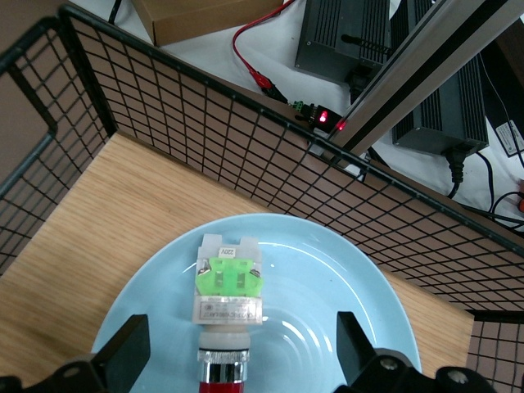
Q: The plate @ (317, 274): still ahead of the fingertips after they advance 3 cm in the direction they face?
1: Yes 2: No
A: 1
Q: Estimate the sideways and vertical offset of the green-capped switch @ (230, 276) from the gripper's line of sight.
1: left: 1 cm, up: 2 cm 2: left: 1 cm, down: 2 cm
A: 1
Q: To get the tool pointing straight at the plate, which way do I go and by how much?
1: left: 4 cm, up: 1 cm 2: right: 4 cm, up: 1 cm
A: 2
